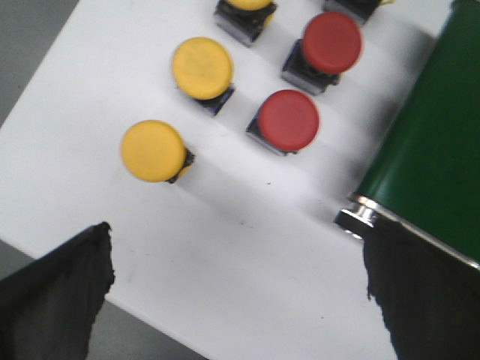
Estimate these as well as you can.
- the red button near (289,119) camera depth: 22.6 cm
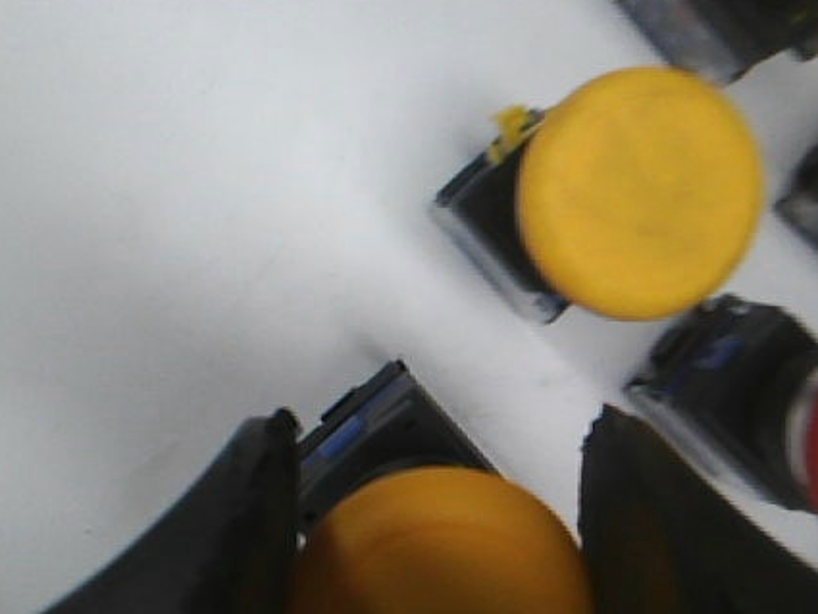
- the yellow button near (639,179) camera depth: 14.2 cm
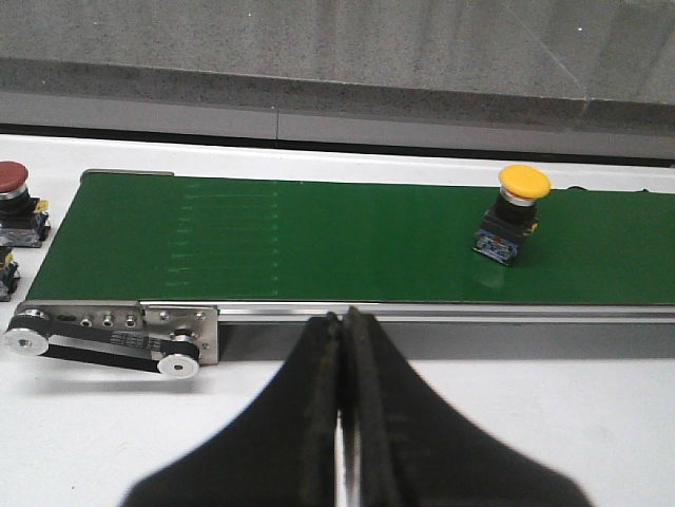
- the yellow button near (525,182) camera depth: 39.2 cm
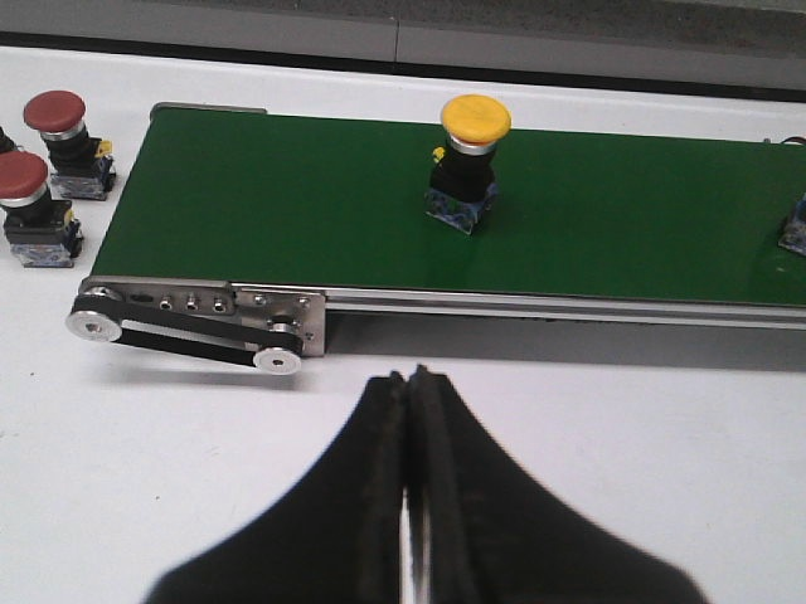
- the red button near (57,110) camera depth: 40.9 cm
